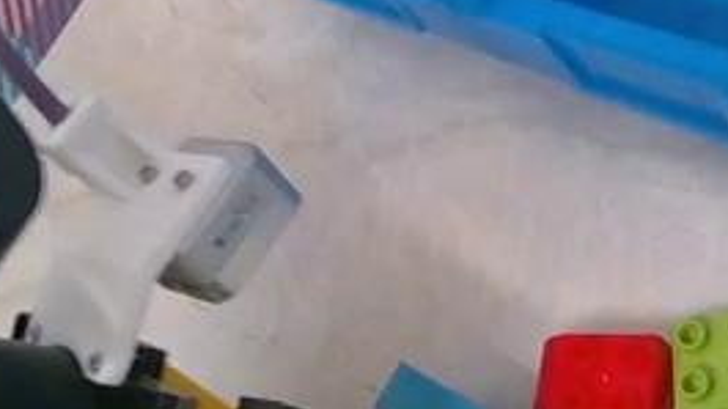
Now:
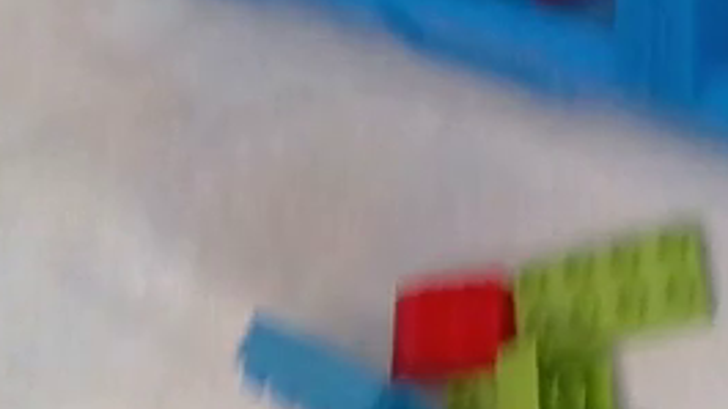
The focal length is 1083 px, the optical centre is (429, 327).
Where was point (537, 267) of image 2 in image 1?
[701, 320]
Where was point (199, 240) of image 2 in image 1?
[337, 273]
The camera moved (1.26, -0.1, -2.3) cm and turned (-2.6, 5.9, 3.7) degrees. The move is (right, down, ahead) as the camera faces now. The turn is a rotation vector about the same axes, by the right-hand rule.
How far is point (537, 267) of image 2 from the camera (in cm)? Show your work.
Same point in image 1: (701, 320)
Lens distortion: small
With the camera's turn undone = (701, 320) rotated by (2.6, -5.9, -3.7) degrees = (583, 258)
Shift in x = 583 - 537 = 46 px
Pixels from centre = 583 - 429 = 154 px
Depth = (focal length * move right - pixels from centre * move ahead) / shift = (1083 * 1.26 - 154 * (-2.3)) / 46 = (1364.58 - (-354.2)) / 46 = 1718.78 / 46 = 37.4 cm
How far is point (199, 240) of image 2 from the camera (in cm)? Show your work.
Same point in image 1: (337, 273)
Lens distortion: small
With the camera's turn undone = (337, 273) rotated by (2.6, -5.9, -3.7) degrees = (218, 232)
Shift in x = 218 - 199 = 19 px
Pixels from centre = 218 - 429 = -211 px
Depth = (focal length * move right - pixels from centre * move ahead) / shift = (1083 * 1.26 - (-211) * (-2.3)) / 19 = (1364.58 - 485.3) / 19 = 879.28 / 19 = 46.3 cm
